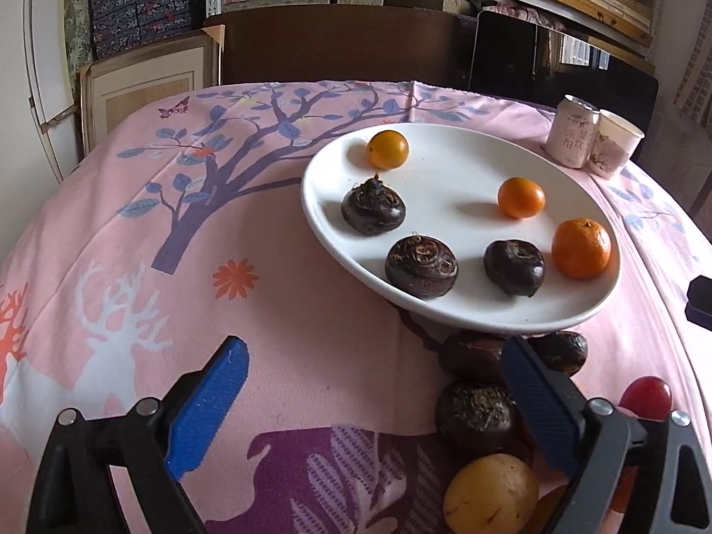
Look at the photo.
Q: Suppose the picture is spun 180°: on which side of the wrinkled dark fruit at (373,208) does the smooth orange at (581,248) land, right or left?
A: Left.
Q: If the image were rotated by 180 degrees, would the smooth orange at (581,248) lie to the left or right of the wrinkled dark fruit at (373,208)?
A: Left.
